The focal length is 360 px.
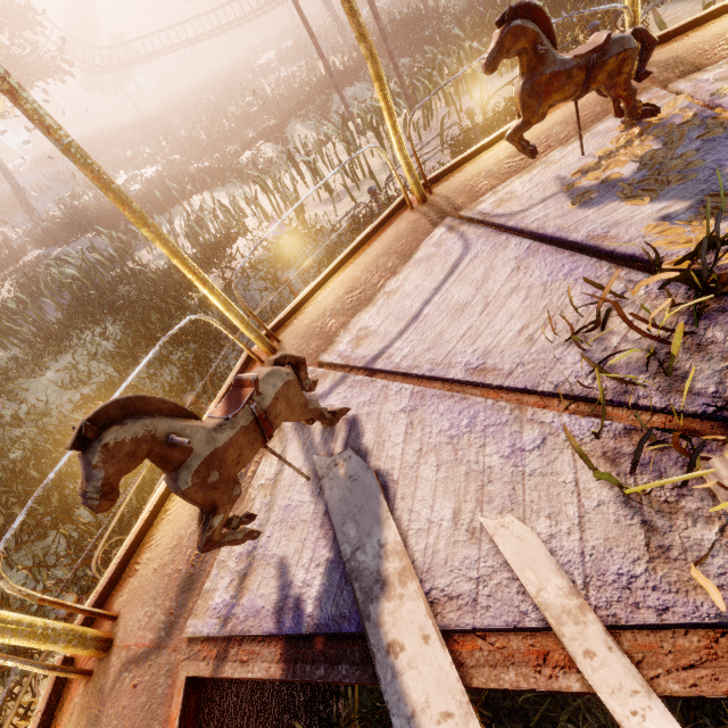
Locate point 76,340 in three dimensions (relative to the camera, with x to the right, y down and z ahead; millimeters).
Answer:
(-7256, -589, 9195)

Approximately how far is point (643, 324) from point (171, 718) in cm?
261

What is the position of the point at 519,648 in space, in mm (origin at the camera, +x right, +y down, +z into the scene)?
(477, 875, 1118)

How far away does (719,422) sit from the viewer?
1.23m

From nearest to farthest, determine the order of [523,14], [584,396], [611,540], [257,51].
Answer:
[611,540] → [584,396] → [523,14] → [257,51]

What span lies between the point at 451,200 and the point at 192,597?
10.8 ft

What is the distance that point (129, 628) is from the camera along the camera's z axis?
179 cm

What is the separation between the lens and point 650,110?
7.73 ft

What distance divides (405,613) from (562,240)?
2.13 metres

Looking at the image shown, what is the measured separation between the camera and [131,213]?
209 cm

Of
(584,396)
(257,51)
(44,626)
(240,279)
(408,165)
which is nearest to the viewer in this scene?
(584,396)

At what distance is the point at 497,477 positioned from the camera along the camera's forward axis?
4.81ft

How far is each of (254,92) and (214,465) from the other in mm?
21659

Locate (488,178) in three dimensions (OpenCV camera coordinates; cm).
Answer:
(104, -156, 305)

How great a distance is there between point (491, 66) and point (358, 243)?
153 cm

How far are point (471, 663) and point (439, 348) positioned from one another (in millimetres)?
1411

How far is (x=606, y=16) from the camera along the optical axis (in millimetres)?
7777

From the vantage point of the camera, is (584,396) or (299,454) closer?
(584,396)

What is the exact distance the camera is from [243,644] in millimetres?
1575

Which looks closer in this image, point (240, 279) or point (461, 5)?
point (240, 279)

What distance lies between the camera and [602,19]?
7.82 meters

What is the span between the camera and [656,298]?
63.3 inches

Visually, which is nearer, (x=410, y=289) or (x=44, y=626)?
(x=44, y=626)
